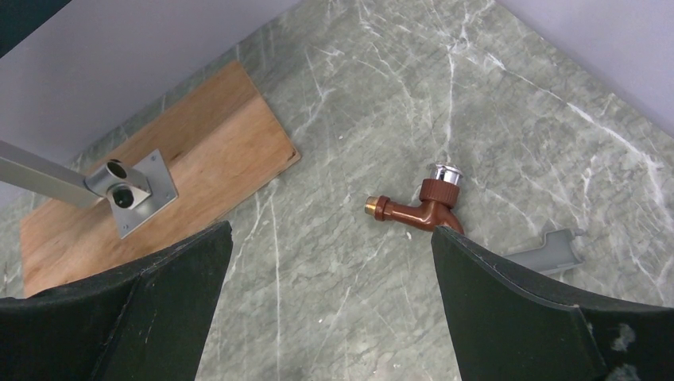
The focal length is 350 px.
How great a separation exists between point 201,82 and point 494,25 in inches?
17.43

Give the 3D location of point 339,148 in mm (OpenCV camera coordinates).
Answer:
(-4, -51, 433)

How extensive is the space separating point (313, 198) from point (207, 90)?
0.264 m

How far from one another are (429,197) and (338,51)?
0.888 feet

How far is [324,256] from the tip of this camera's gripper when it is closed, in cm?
24.4

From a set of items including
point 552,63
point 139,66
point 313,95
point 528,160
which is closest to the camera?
point 528,160

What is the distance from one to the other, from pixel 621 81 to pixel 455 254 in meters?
0.380

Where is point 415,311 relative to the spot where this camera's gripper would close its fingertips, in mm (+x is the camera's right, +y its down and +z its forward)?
(76, 102, 188)

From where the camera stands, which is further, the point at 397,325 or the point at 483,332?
the point at 397,325

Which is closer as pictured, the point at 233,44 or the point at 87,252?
the point at 87,252

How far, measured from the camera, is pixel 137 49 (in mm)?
510

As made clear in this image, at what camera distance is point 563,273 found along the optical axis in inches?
12.23

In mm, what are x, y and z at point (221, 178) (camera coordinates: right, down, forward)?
(-162, -13, 458)

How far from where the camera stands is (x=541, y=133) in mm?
363

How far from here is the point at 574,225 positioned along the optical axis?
12.71 inches

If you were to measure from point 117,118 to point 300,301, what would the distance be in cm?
45.7

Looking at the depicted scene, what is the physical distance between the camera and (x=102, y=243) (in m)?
0.478

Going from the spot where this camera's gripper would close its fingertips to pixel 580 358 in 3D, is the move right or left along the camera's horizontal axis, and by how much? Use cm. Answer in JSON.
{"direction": "right", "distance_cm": 4.5}

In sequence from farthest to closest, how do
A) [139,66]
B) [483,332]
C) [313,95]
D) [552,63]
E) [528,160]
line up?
1. [139,66]
2. [313,95]
3. [552,63]
4. [528,160]
5. [483,332]

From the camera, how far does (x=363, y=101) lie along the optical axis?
1.471 ft

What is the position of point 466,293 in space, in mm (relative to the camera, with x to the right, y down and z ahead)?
(38, 33, 107)

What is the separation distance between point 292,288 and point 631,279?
0.320 meters

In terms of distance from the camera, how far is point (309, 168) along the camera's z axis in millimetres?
436

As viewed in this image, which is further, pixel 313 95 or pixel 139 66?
pixel 139 66

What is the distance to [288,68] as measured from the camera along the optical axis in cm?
51.2

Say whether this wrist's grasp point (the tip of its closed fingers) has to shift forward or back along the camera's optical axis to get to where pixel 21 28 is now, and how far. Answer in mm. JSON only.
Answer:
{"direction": "forward", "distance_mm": 39}

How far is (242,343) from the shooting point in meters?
0.379
